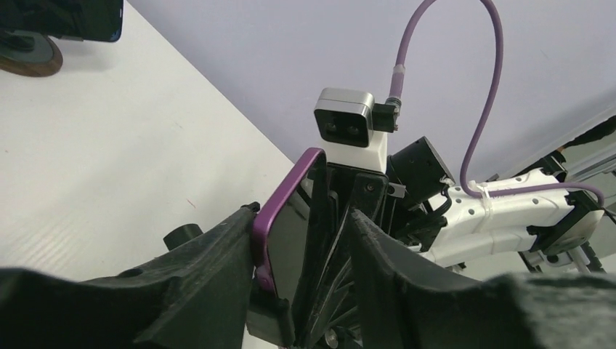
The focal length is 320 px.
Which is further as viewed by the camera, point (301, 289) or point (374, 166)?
point (374, 166)

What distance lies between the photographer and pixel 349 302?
24.0cm

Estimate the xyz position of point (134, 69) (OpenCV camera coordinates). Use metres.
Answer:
(-0.283, -0.173, 0.497)

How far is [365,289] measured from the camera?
0.095 meters

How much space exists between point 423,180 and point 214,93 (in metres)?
0.492

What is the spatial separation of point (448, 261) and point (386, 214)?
230 millimetres

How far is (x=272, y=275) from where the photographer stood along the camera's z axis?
0.136 metres

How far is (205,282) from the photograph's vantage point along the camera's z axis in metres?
0.079

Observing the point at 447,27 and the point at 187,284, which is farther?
the point at 447,27

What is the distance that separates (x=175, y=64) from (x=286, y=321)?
579 mm

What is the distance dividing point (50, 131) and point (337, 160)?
31.9cm

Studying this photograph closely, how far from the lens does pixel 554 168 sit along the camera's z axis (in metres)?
0.411

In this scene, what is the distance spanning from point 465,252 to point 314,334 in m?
0.304

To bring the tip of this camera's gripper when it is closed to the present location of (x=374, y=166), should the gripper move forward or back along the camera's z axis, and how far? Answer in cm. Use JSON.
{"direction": "forward", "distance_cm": 10.2}

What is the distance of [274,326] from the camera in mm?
149

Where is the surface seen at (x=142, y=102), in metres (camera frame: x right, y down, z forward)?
(-0.255, -0.113, 0.471)

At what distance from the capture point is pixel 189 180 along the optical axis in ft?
1.493

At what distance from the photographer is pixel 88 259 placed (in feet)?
0.981

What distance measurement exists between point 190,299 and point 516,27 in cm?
75.5

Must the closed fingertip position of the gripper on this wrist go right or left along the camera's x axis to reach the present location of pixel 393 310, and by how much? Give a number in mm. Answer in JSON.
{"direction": "right", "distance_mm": 21}

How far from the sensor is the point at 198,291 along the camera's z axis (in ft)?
0.244

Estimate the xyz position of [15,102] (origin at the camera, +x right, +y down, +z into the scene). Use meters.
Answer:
(-0.313, -0.079, 0.329)

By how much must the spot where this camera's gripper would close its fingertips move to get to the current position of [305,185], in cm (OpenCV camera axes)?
(0.1, -1.3, 1.4)

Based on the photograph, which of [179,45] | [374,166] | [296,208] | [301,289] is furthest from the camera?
[179,45]

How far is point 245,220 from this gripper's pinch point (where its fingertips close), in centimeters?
3.4

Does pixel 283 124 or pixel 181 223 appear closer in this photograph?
pixel 181 223

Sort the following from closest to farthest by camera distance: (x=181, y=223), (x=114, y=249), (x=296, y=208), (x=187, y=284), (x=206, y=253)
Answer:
1. (x=187, y=284)
2. (x=206, y=253)
3. (x=296, y=208)
4. (x=114, y=249)
5. (x=181, y=223)
